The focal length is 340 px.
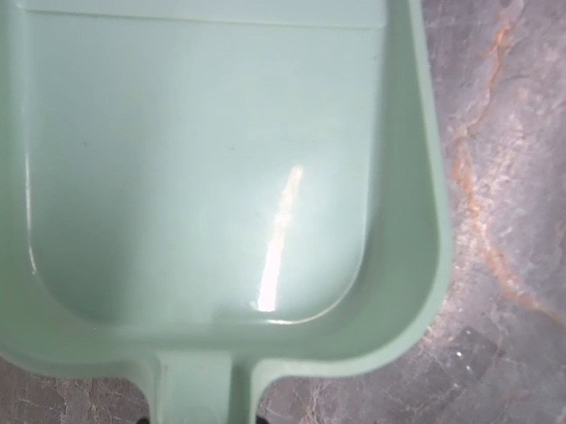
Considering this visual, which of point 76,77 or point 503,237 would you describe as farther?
point 503,237

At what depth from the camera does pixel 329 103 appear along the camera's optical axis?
0.134 m

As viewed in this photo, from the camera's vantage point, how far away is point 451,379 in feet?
0.572

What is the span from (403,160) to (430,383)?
108 mm

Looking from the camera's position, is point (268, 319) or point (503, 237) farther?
point (503, 237)

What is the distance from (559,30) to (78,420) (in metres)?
0.295

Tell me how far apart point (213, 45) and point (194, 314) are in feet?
0.299

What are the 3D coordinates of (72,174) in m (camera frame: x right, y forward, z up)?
(-0.074, 0.107, 0.013)

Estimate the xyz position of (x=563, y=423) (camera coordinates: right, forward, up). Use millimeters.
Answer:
(117, 174, -87)

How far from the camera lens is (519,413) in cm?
17.4

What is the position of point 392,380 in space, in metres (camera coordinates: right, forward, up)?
(0.050, 0.175, -0.076)

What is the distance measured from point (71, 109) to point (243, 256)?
7.9 cm

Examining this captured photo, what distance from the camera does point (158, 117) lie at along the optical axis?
118 mm

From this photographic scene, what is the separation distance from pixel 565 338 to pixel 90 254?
0.645ft

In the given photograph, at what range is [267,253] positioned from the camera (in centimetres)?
12.2

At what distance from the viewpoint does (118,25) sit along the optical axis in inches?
4.62

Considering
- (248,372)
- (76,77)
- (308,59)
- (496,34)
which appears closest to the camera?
(248,372)

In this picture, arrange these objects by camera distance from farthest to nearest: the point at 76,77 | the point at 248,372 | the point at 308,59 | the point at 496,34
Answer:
the point at 496,34 → the point at 308,59 → the point at 76,77 → the point at 248,372

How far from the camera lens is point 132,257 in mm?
110

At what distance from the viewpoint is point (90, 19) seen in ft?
0.375

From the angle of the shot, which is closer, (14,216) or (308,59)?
(14,216)

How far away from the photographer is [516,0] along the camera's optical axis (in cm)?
16.6

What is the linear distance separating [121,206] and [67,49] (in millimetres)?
57
